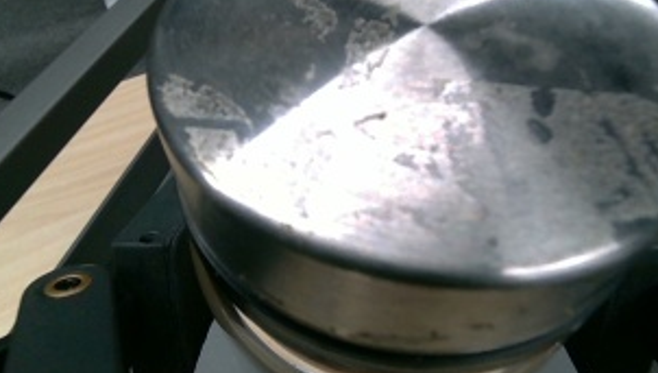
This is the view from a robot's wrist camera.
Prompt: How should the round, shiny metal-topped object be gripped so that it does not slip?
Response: It should be held evenly on opposite sides with a firm, steady grip, as its smooth metal may be slippery.

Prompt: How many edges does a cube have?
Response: Twelve edges

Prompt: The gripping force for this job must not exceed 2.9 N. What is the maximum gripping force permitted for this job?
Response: 2.9 N

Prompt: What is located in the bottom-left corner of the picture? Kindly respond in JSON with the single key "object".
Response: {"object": "black part with a brass-coloured ring set into it"}

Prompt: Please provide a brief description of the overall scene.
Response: A round object with a shiny, blotchy metal top fills much of the view, with black parts close beside it. A light wood-coloured surface and a dark bar are visible at the left, and bright light reflects from the metal.

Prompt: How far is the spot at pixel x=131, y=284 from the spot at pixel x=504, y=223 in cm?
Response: 5.5 cm

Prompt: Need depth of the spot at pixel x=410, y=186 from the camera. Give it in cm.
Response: 4.6 cm

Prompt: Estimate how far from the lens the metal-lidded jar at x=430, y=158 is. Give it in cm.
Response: 4.8 cm

